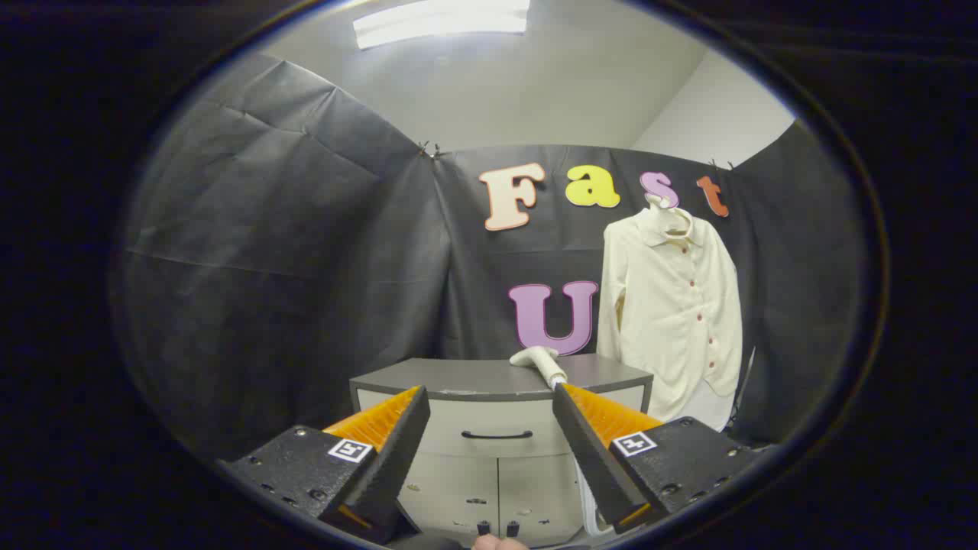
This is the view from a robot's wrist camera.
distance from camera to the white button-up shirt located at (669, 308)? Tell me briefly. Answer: 49.5 centimetres or so.
